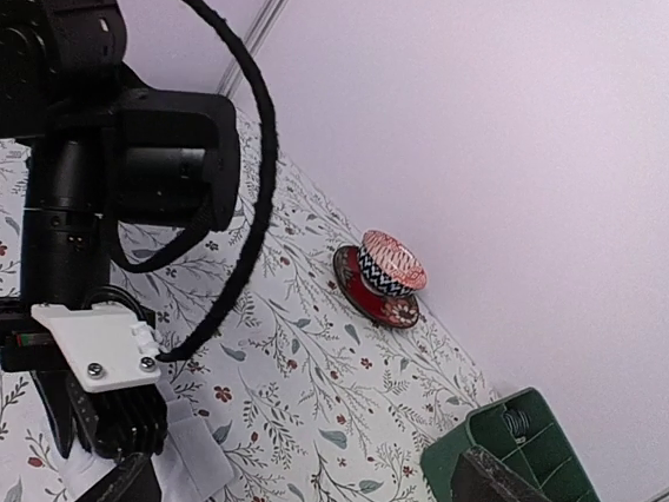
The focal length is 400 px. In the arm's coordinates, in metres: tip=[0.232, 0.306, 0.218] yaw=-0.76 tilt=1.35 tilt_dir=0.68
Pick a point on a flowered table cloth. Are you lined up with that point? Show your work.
Flowered table cloth: pixel (320, 402)
Going straight down, the gripper lands: below the image
Offset right in the image ≈ 0.142 m
Offset up in the image ≈ 0.177 m
Image right, in the arm's axes = (cos(yaw), sin(yaw)) = (cos(-0.76), sin(-0.76)) = (0.725, -0.689)
Image up, in the arm's axes = (-sin(yaw), cos(yaw)) = (0.689, 0.725)
Move = offset right * image right + offset up * image up = 0.142 * (0.725, -0.689) + 0.177 * (0.689, 0.725) = (0.225, 0.030) m
Goal = tip + move = (0.232, 0.306) + (0.225, 0.030) = (0.457, 0.336) m
Distance to move = sqrt(0.225^2 + 0.030^2) = 0.227 m
Lined up (within 0.02 m)? 0.227 >= 0.02, so no
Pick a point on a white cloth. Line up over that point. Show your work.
White cloth: pixel (193, 467)
Going straight down, the gripper lands: below the image
Offset right in the image ≈ 0.020 m
Offset up in the image ≈ 0.078 m
Image right, in the arm's axes = (cos(yaw), sin(yaw)) = (cos(-0.76), sin(-0.76)) = (0.725, -0.689)
Image up, in the arm's axes = (-sin(yaw), cos(yaw)) = (0.689, 0.725)
Move = offset right * image right + offset up * image up = 0.020 * (0.725, -0.689) + 0.078 * (0.689, 0.725) = (0.068, 0.043) m
Goal = tip + move = (0.232, 0.306) + (0.068, 0.043) = (0.300, 0.349) m
Distance to move = sqrt(0.068^2 + 0.043^2) = 0.080 m
Lined up before the move (within 0.02 m)? 0.080 >= 0.02, so no
